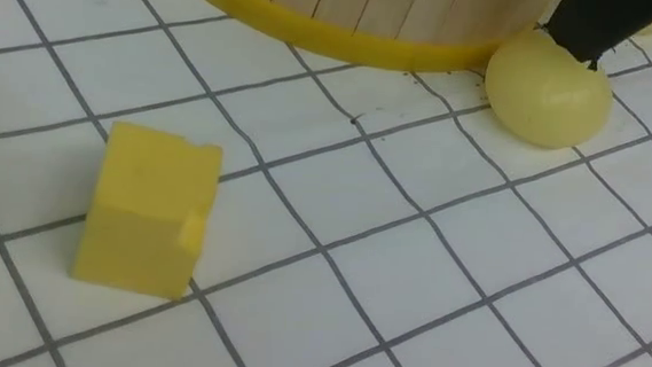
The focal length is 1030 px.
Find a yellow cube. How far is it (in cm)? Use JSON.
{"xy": [141, 244], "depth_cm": 29.8}
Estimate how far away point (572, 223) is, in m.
0.404
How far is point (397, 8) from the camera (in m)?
0.414
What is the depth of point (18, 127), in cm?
34.2
